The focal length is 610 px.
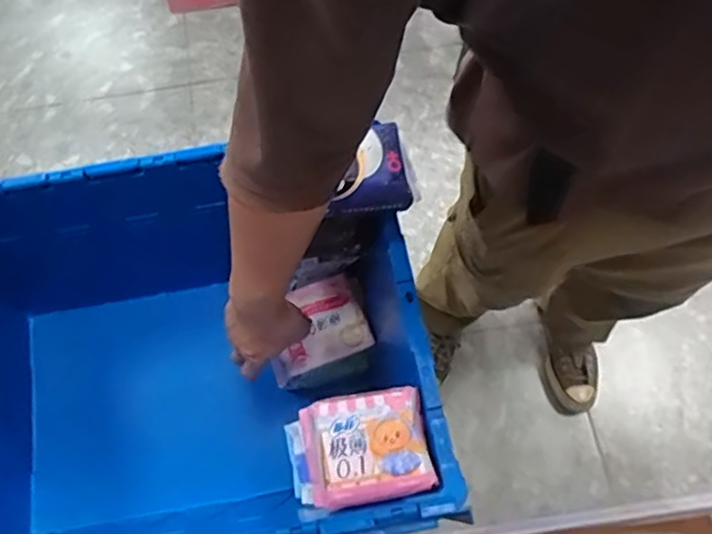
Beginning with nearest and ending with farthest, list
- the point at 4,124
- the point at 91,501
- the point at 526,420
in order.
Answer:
the point at 91,501, the point at 526,420, the point at 4,124

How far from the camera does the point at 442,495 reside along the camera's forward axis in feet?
1.84

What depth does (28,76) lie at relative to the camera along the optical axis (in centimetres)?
174.6

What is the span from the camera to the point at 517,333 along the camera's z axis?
4.995 ft

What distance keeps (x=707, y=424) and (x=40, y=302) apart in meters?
1.41

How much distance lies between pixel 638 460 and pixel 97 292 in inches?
47.84

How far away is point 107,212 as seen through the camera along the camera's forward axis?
2.370ft

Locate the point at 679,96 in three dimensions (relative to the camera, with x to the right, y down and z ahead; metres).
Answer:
(0.193, -0.103, 0.379)

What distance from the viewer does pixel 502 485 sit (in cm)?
135.9

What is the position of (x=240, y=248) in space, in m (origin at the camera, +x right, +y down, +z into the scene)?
(-0.107, -0.017, 0.551)

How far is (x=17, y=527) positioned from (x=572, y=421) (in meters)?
1.15

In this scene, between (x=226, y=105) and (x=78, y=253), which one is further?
(x=226, y=105)

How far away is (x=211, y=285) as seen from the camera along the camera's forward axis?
1.00 m

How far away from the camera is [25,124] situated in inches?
66.45

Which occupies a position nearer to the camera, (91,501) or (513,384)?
(91,501)

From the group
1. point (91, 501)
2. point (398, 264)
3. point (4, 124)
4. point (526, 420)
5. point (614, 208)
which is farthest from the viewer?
point (4, 124)

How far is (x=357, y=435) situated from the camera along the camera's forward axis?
0.58 metres

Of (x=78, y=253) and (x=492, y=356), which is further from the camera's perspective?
(x=492, y=356)

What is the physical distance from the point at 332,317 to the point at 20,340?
481 mm

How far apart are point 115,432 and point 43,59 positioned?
1334mm

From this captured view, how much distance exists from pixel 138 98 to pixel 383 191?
1352 millimetres

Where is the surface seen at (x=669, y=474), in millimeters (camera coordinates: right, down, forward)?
(687, 459, 1408)

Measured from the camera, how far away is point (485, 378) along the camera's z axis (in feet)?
4.79
